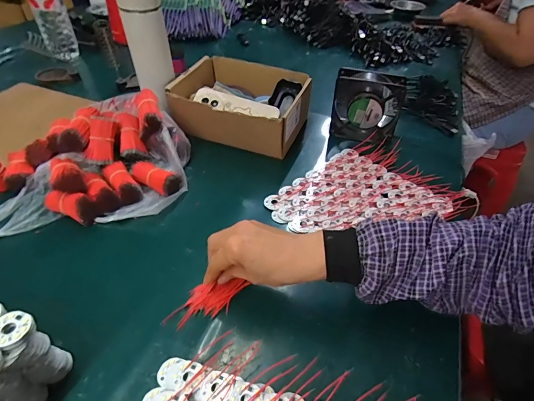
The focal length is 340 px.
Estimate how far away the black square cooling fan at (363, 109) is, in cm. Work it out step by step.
Edges: (332, 105), (403, 105)
True size ~ 12.9 cm
Size in pixels = 403 - 332 = 71 px
Depth = focal length * true size / size in pixels = 340 * 12.9 / 71 = 61.8 cm
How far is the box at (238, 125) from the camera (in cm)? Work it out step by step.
Edges: (165, 90), (307, 120)
True size ~ 27.2 cm
Size in pixels = sqrt((307 - 165)**2 + (120 - 90)**2) = 145 px
Depth = focal length * true size / size in pixels = 340 * 27.2 / 145 = 63.8 cm
